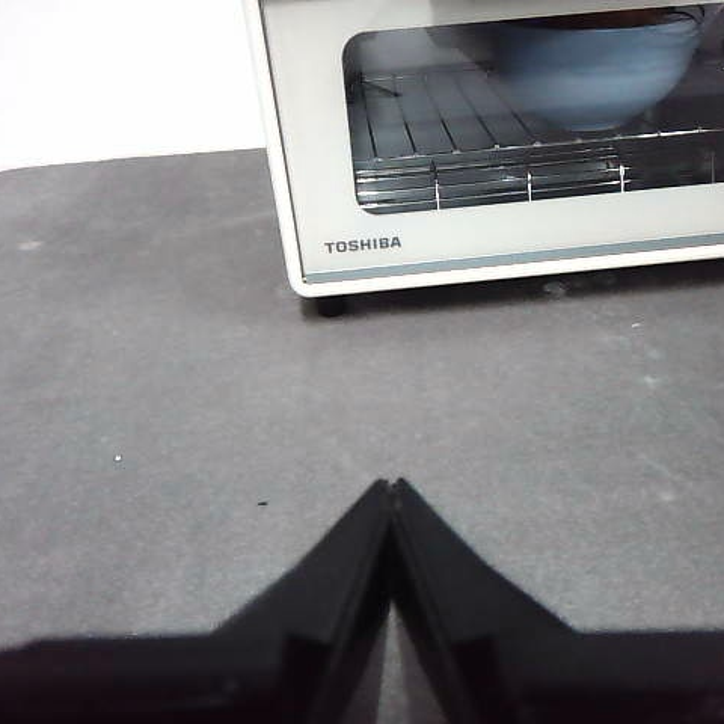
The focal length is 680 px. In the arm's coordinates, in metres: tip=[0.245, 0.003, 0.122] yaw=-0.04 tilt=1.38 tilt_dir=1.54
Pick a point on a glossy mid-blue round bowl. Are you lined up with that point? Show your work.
Glossy mid-blue round bowl: at (593, 68)
Spot straight below the gripper: below the picture
Error right in the picture ~ 0.101 m
Error up in the picture ~ 0.267 m
Picture right, in the arm's axes = (cos(yaw), sin(yaw)) = (cos(-0.04), sin(-0.04)) = (0.999, -0.040)
Picture up, in the arm's axes = (-sin(yaw), cos(yaw)) = (0.040, 0.999)
Move = error right * picture right + error up * picture up = 0.101 * (0.999, -0.040) + 0.267 * (0.040, 0.999) = (0.112, 0.263) m
Goal = tip + move = (0.245, 0.003) + (0.112, 0.263) = (0.357, 0.266) m
Length of the move = sqrt(0.112**2 + 0.263**2) = 0.286 m
Lined up (within 0.02 m)? 0.286 >= 0.02, so no
